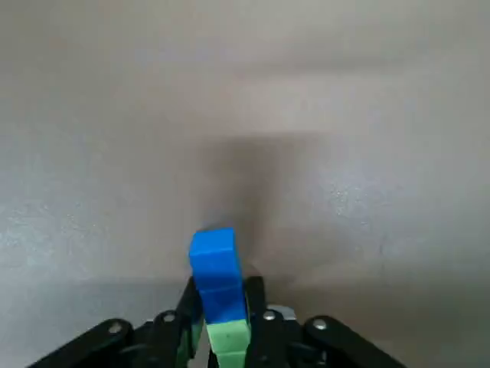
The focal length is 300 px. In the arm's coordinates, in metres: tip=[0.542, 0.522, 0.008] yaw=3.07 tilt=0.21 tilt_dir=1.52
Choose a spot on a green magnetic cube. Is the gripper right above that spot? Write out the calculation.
Green magnetic cube: pixel (228, 336)
Going straight down, the gripper lands at: (229, 289)
Error right in the picture ~ 0.001 m
Error up in the picture ~ -0.005 m
Picture right, in the arm's axes = (cos(yaw), sin(yaw)) = (cos(3.07), sin(3.07)) = (-0.997, 0.072)
Picture up, in the arm's axes = (-sin(yaw), cos(yaw)) = (-0.072, -0.997)
Move = error right * picture right + error up * picture up = 0.001 * (-0.997, 0.072) + (-0.005) * (-0.072, -0.997) = (-0.001, 0.005) m
New position = tip + move = (0.542, 0.522) + (-0.001, 0.005) = (0.541, 0.527) m
Distance to move = sqrt((-0.001)**2 + 0.005**2) = 0.005 m
Lined up (within 0.02 m)? 0.005 < 0.02, so yes
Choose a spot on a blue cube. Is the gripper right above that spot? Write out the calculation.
Blue cube: pixel (213, 256)
Going straight down, the gripper lands at: (229, 289)
Error right in the picture ~ -0.005 m
Error up in the picture ~ 0.036 m
Picture right, in the arm's axes = (cos(yaw), sin(yaw)) = (cos(3.07), sin(3.07)) = (-0.997, 0.072)
Picture up, in the arm's axes = (-sin(yaw), cos(yaw)) = (-0.072, -0.997)
Move = error right * picture right + error up * picture up = -0.005 * (-0.997, 0.072) + 0.036 * (-0.072, -0.997) = (0.002, -0.036) m
New position = tip + move = (0.542, 0.522) + (0.002, -0.036) = (0.544, 0.486) m
Distance to move = sqrt(0.002**2 + (-0.036)**2) = 0.036 m
Lined up (within 0.02 m)? 0.036 >= 0.02, so no
